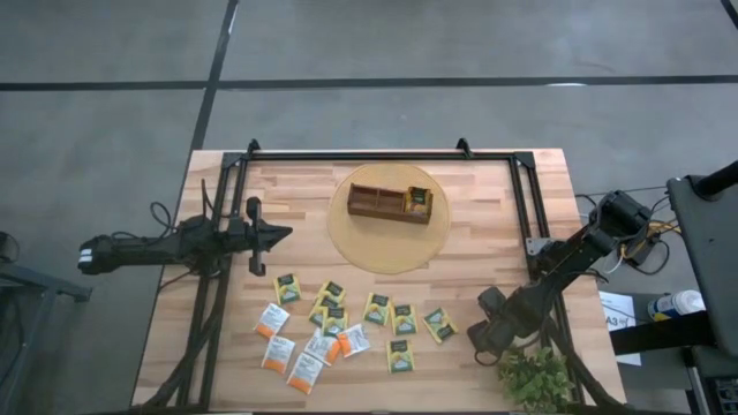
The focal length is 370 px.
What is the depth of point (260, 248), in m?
0.84
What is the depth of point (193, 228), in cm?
77.8
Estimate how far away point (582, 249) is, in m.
0.67
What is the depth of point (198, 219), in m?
0.79
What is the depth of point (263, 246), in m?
0.84
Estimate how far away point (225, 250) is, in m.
0.85
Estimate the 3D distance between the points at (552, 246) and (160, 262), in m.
0.97
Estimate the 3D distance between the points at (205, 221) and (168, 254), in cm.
14.6
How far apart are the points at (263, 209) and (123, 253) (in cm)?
32.2
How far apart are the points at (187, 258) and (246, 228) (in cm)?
15.4
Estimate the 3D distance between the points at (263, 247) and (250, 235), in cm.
4.9
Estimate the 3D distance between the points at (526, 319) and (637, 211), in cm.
28.6
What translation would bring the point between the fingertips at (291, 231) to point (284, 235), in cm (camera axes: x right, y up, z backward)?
-1.6, -1.1, 0.3
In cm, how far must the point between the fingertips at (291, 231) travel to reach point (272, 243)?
5.5
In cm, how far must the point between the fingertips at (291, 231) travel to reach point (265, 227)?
5.8
